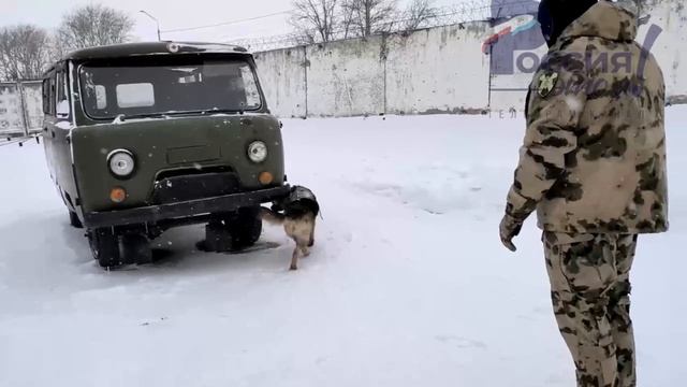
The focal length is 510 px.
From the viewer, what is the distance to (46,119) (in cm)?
603

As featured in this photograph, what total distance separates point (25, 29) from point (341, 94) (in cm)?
5860

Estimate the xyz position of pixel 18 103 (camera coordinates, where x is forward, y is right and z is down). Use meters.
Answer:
(18.88, -12.08, -3.33)

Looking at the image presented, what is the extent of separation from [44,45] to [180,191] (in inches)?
2643

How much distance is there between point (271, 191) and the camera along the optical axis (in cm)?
445

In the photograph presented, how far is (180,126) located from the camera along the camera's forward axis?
4.12 metres

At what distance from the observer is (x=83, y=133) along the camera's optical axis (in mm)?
3893

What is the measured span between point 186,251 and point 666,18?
10.7m

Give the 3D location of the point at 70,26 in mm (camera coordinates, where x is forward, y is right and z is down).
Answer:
(59438, -32001, -19553)

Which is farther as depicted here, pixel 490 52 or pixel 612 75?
pixel 490 52

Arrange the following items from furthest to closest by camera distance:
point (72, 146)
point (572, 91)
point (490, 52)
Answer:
point (490, 52), point (72, 146), point (572, 91)

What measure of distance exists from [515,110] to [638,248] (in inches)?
343

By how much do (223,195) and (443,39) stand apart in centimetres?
1142

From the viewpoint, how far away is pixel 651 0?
1063cm

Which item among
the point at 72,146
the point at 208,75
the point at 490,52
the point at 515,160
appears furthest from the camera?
the point at 490,52

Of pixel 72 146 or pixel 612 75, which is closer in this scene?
pixel 612 75

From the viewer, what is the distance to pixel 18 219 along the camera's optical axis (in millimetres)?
6566

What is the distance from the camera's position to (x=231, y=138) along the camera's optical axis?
4.28 m

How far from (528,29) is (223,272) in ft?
35.6

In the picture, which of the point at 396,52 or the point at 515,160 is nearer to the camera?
the point at 515,160

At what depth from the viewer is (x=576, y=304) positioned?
1977mm

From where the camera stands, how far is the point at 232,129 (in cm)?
429

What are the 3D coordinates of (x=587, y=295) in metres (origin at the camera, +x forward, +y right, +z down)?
(1.94, 0.93, 0.39)
